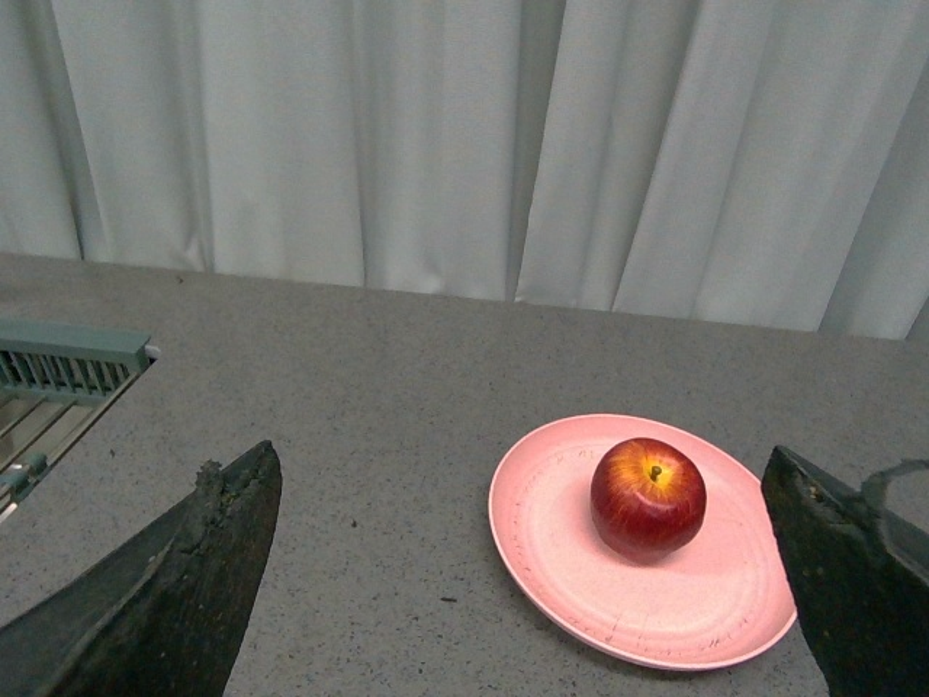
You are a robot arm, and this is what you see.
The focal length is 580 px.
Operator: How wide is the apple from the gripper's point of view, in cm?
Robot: 8
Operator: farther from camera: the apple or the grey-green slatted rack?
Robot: grey-green slatted rack
